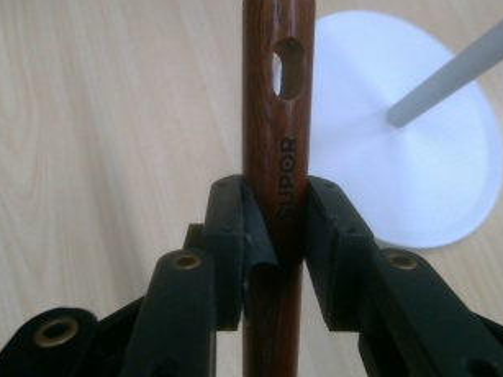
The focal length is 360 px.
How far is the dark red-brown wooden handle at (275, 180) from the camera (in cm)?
9.1
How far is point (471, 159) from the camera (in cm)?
28.8
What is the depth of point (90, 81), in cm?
23.5
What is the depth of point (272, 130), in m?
0.088
